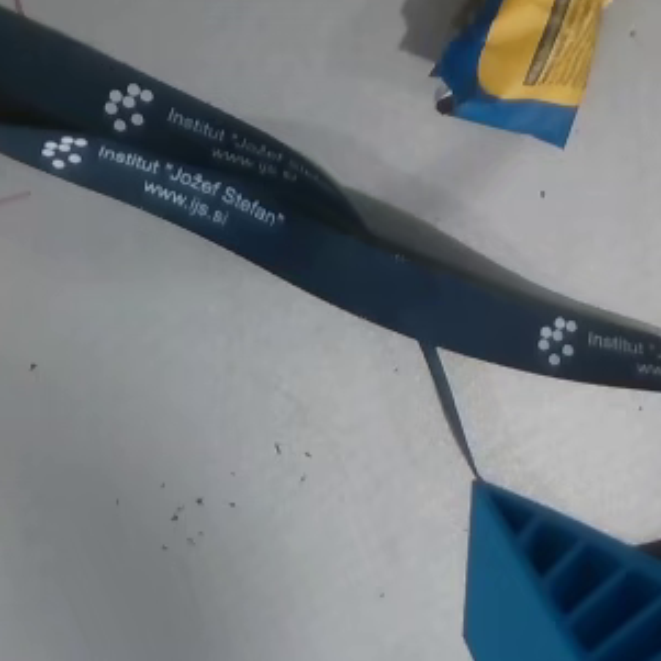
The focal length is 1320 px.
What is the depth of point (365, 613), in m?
0.421
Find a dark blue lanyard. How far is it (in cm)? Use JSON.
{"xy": [25, 91], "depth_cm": 34.7}
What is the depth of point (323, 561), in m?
0.413
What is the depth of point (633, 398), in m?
0.392
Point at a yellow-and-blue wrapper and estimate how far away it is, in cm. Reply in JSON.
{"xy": [514, 69], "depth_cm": 32.6}
